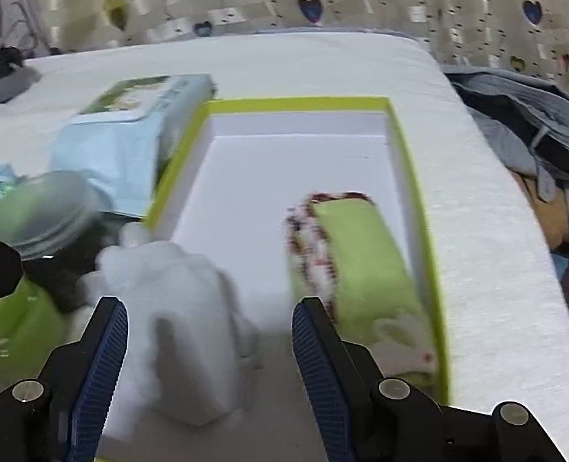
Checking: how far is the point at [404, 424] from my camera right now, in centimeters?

7.2 centimeters.

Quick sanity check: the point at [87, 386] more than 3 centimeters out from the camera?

Yes.

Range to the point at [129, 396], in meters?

0.185 meters.

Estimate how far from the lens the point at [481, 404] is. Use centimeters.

17.3 centimeters.

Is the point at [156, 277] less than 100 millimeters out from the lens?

No.

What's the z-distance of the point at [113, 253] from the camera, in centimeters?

17.2 centimeters.

